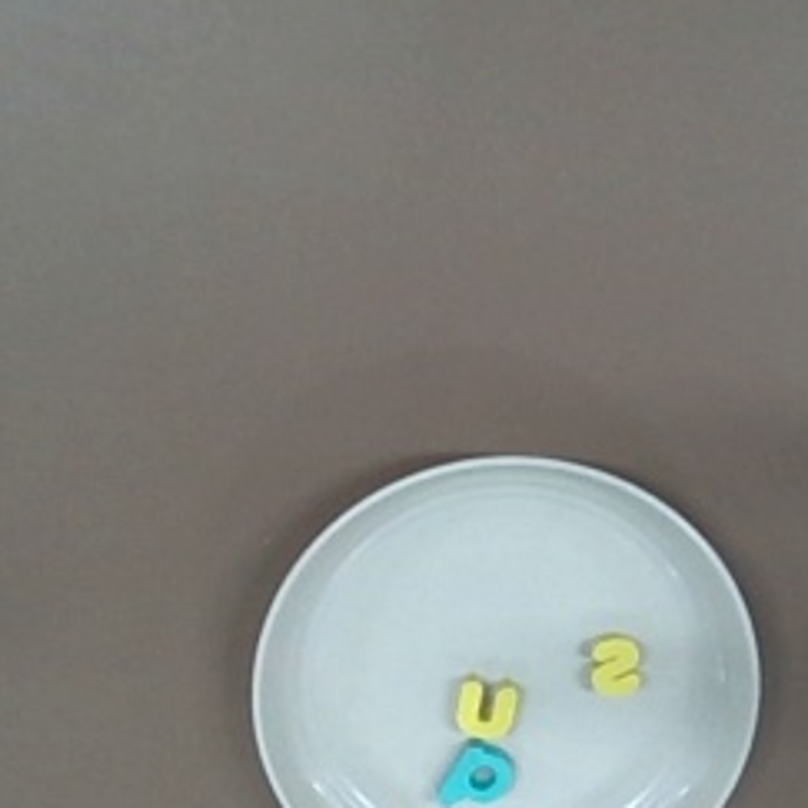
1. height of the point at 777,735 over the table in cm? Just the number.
0.0
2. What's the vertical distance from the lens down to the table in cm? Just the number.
48.7
